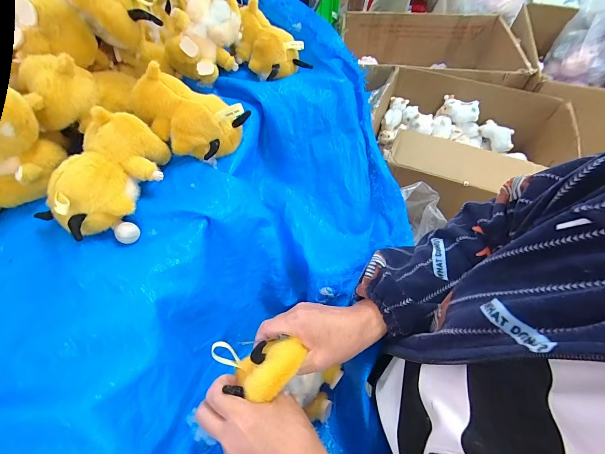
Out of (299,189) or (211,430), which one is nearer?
(211,430)

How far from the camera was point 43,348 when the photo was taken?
26.1 cm

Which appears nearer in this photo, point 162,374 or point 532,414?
point 532,414

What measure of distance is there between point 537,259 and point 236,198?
313 mm

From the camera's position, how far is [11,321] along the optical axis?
0.274m

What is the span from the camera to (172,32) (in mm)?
456

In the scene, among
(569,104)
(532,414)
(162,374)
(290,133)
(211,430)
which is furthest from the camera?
(569,104)

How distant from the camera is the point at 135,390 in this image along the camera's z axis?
0.256 m

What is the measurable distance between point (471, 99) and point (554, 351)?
3.589 ft

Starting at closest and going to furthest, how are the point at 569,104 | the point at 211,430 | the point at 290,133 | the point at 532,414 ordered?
1. the point at 532,414
2. the point at 211,430
3. the point at 290,133
4. the point at 569,104

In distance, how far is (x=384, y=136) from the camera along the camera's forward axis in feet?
3.614

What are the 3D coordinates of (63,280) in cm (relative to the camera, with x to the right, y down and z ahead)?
(-24.6, 5.5, 29.6)

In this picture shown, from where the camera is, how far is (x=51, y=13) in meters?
0.318

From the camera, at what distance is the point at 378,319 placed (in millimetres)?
297

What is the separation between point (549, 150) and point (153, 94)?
115.7cm

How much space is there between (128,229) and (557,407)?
15.17 inches

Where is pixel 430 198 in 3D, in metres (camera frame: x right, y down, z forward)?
(0.294, -0.065, 0.662)

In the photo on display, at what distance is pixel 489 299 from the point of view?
220 millimetres

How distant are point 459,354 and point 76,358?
0.322 meters

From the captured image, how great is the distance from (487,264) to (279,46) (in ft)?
1.481

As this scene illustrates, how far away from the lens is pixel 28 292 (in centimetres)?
29.0

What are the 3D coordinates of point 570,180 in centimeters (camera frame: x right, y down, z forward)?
(20.2, -3.5, 21.7)

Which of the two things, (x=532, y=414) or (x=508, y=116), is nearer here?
(x=532, y=414)
